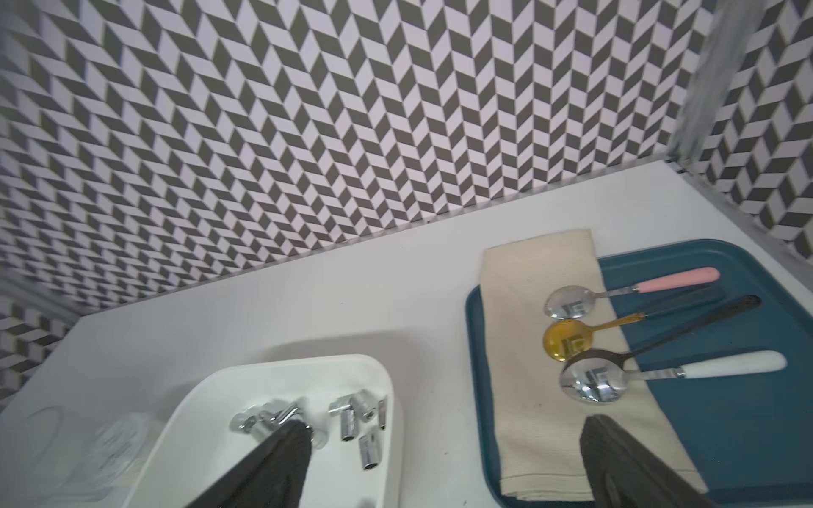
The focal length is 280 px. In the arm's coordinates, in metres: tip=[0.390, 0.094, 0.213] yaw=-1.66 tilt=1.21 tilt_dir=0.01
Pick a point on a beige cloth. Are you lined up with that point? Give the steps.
Beige cloth: pixel (527, 352)
Going straight down, the gripper lands at: (486, 494)
Error right in the image: about 0.060 m
Error up in the image: about 0.109 m
Image right, in the arm's axes = (cos(yaw), sin(yaw)) = (cos(-1.66), sin(-1.66)) = (-0.089, -0.996)
Image up, in the arm's axes = (-sin(yaw), cos(yaw)) = (0.996, -0.089)
Move = error right * image right + error up * image up = 0.060 * (-0.089, -0.996) + 0.109 * (0.996, -0.089) = (0.103, -0.069) m
Target = tip + move = (0.390, 0.094) + (0.103, -0.069) = (0.493, 0.025) m
Length of the move = sqrt(0.103^2 + (-0.069)^2) = 0.124 m
Lined up (within 0.02 m)? 0.124 >= 0.02, so no
